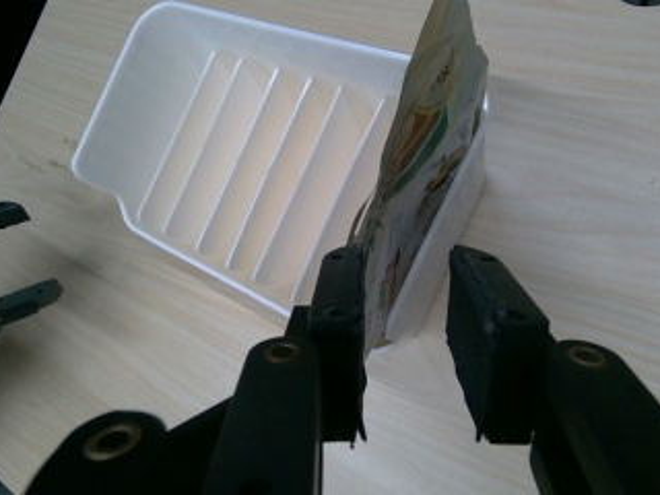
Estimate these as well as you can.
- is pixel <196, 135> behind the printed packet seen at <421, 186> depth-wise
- Yes.
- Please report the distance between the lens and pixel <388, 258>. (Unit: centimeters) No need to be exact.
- Maybe 17 centimeters.
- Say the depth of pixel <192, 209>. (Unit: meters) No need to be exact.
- Close to 0.29 meters.
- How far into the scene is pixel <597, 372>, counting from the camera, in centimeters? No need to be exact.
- It's about 6 centimeters away.
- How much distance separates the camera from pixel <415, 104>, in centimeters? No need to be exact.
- Approximately 13 centimeters.
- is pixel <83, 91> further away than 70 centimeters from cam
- No.
